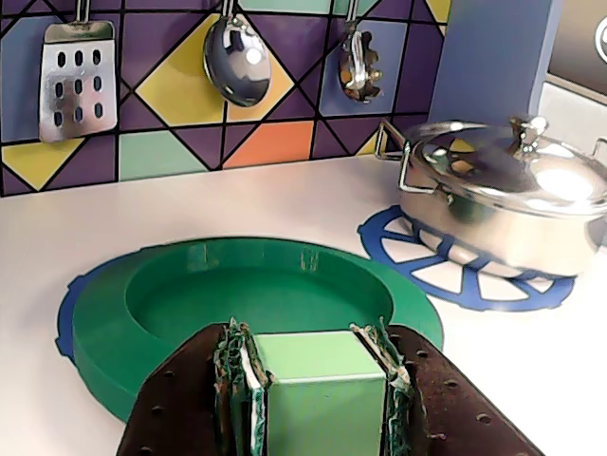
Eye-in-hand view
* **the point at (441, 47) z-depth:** 14.5 inches
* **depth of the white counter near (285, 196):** 11.9 inches
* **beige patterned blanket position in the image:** no beige patterned blanket in this image
